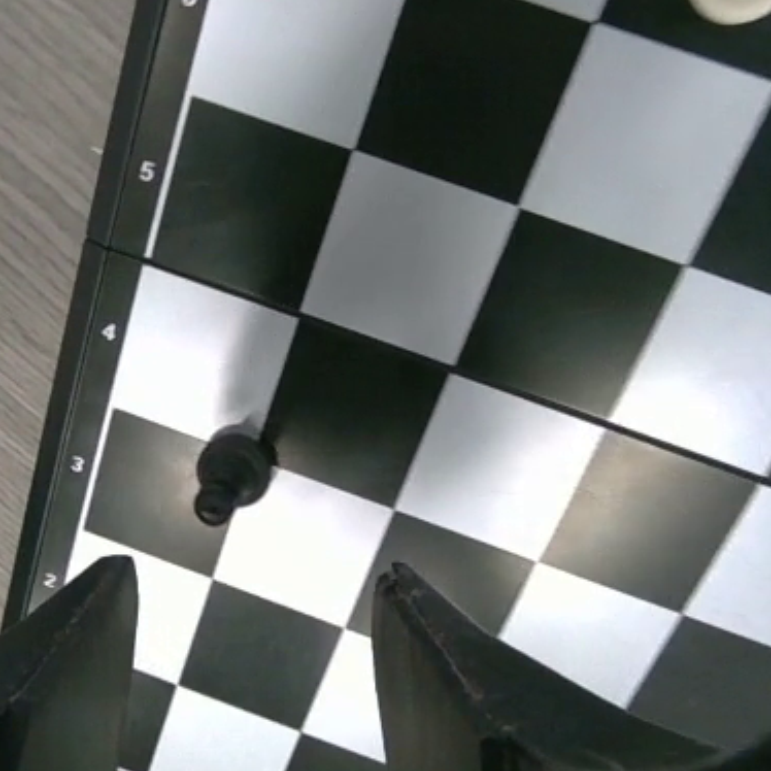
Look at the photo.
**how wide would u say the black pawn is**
2.0 centimeters

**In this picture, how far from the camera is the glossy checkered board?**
16.1 centimeters

